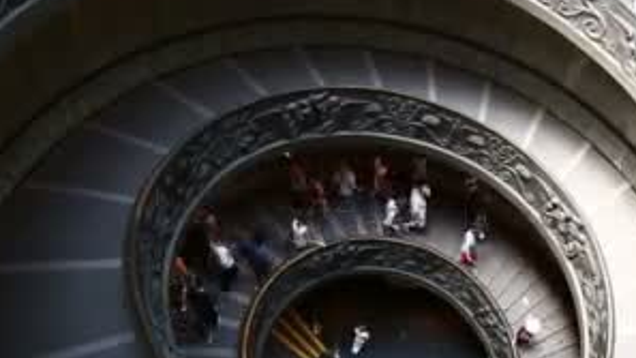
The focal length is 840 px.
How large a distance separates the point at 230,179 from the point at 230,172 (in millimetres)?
144

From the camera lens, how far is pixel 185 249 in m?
12.9

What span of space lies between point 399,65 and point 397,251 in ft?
11.0

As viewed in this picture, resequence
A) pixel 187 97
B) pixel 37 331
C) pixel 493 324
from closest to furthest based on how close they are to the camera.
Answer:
pixel 37 331 → pixel 187 97 → pixel 493 324

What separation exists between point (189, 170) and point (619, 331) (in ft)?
22.0

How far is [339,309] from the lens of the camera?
16.6m

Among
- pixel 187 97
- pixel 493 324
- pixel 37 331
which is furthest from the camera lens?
pixel 493 324

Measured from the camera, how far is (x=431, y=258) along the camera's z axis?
1510cm

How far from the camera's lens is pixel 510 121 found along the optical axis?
14.3m

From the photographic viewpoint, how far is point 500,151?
1383 cm

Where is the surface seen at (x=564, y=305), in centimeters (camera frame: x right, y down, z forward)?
(446, 229, 1493)

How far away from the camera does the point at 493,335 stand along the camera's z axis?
48.9ft

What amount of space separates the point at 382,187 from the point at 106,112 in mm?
5262

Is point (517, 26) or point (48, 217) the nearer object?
point (48, 217)

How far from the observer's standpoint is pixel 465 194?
50.0ft

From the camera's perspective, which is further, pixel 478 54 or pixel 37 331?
pixel 478 54

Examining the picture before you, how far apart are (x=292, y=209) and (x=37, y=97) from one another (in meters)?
5.23

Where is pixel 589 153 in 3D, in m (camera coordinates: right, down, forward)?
(4.62, -0.44, 14.04)

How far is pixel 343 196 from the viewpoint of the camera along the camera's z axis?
593 inches

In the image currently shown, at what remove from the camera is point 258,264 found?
529 inches

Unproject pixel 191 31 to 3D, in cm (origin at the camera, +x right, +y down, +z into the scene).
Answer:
(-190, -223, 1282)

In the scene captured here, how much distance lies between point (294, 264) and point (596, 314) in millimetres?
4872
